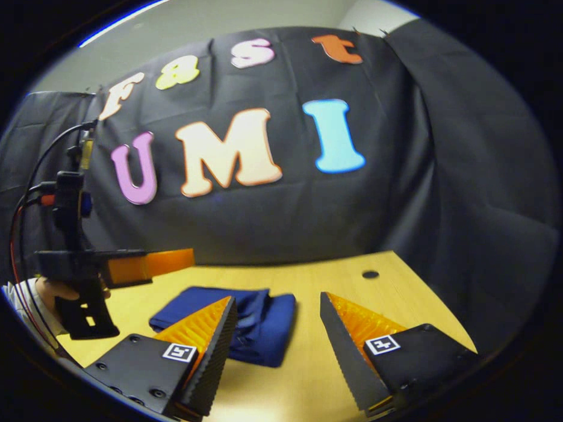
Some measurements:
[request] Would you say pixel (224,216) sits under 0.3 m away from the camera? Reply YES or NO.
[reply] NO
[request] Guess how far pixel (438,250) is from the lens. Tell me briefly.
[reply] Roughly 0.643 m.
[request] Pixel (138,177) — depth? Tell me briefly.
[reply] Somewhere near 0.645 m.
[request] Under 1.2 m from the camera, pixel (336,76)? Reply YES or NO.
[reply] YES
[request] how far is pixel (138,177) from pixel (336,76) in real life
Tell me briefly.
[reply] My estimate is 0.951 m.
